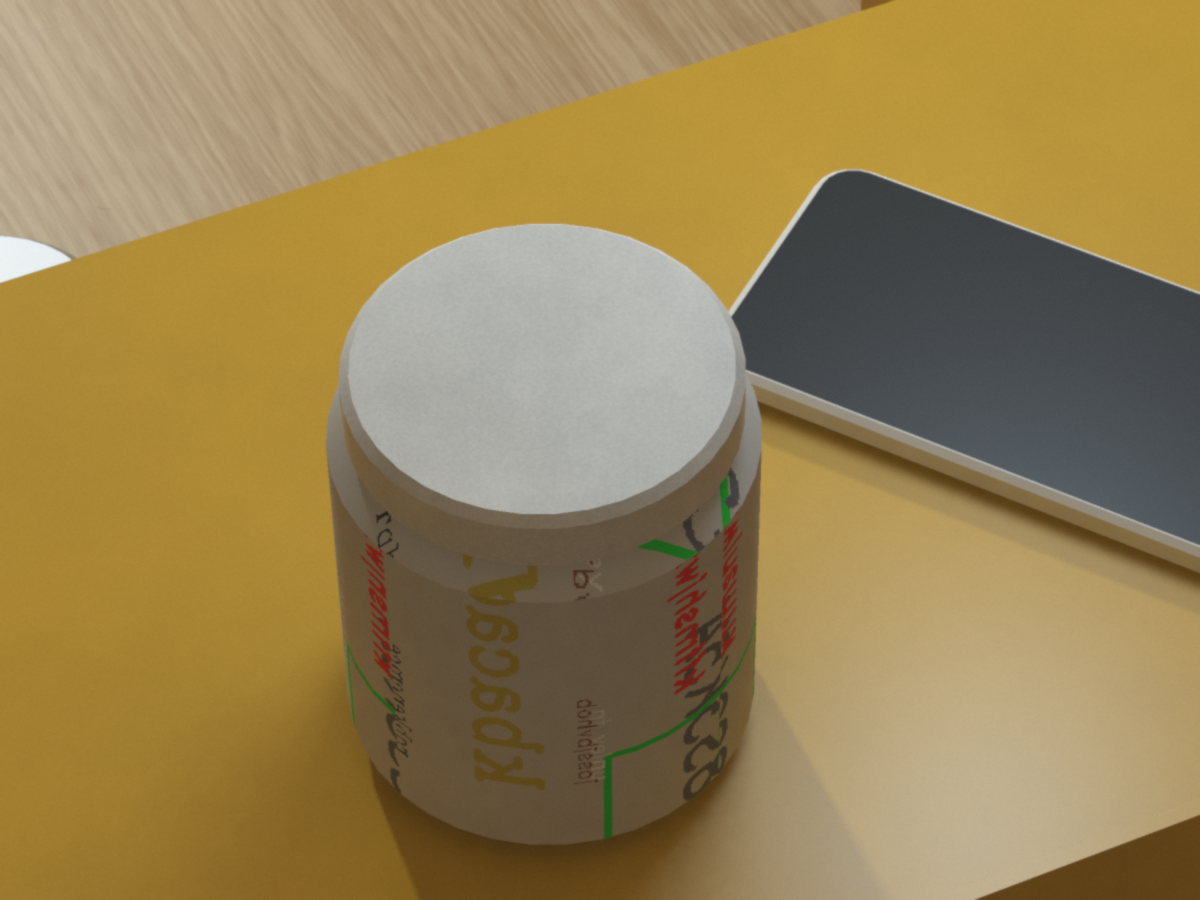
the jar seen at column 546, row 532 z distance from camera: 80.6 cm
point column 53, row 260 vs point column 846, row 460 depth delta: 46.6 cm
depth of point column 8, row 259: 141.9 cm
point column 321, row 452 depth from viewpoint: 95.5 cm
depth reading for point column 338, row 719: 90.7 cm
3D distance between the jar seen at column 546, row 532 and point column 259, row 330: 19.1 cm
point column 953, row 499 depth (from camera): 94.5 cm
